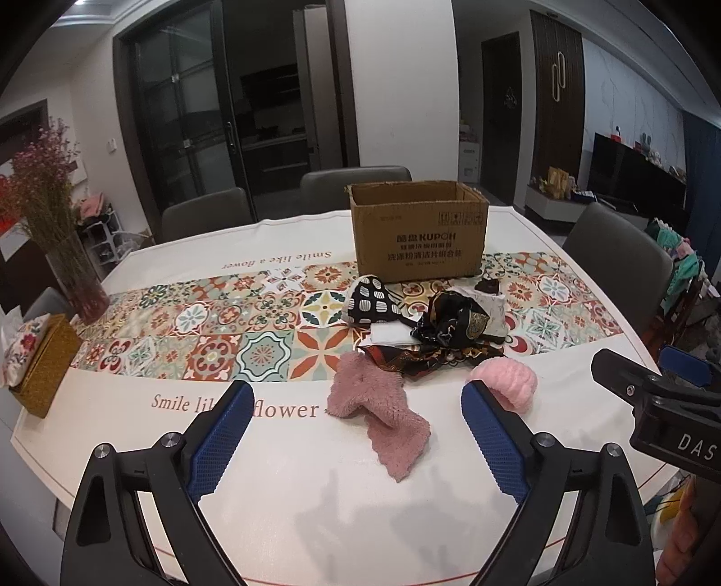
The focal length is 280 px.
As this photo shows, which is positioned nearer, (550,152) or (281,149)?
(550,152)

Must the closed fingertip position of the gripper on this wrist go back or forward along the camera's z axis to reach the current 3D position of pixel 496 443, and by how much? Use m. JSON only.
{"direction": "back", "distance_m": 0.053}

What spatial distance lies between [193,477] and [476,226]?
48.4 cm

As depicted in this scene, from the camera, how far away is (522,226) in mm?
675

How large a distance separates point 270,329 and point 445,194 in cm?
43.8

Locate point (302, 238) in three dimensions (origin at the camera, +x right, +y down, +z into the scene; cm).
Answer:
(-14.1, -17.4, 68.5)

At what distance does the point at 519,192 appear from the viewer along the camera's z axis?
240.1 cm

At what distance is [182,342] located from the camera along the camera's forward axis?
16.87 inches

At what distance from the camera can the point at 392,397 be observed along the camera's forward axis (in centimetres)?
30.4

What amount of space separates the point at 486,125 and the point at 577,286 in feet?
11.244

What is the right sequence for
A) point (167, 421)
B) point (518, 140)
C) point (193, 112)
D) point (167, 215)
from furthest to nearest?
point (518, 140)
point (193, 112)
point (167, 215)
point (167, 421)

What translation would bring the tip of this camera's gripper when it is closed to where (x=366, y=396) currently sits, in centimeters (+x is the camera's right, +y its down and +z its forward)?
(1.0, 6.2, 15.7)

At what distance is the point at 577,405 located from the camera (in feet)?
0.893

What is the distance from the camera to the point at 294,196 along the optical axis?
10.329ft

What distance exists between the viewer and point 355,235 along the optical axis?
44.0cm

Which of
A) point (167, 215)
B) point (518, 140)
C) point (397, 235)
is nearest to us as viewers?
point (397, 235)

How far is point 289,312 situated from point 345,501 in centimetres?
32.1

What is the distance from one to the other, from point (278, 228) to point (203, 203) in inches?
13.36

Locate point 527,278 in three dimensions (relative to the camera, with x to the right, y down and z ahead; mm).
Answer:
(349, -58, 488)

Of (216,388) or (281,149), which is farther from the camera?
(281,149)

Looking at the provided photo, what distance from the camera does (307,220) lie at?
777 millimetres

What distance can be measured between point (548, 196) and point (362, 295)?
2.454 metres

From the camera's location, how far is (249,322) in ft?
1.501

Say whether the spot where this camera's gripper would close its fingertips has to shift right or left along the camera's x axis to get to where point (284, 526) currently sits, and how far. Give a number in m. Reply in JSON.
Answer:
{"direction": "left", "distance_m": 0.075}

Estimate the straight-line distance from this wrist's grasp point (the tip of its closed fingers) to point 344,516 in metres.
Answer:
0.200

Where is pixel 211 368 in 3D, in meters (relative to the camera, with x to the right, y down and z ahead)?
(-0.226, 0.096, 0.381)

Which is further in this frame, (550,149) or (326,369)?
(550,149)
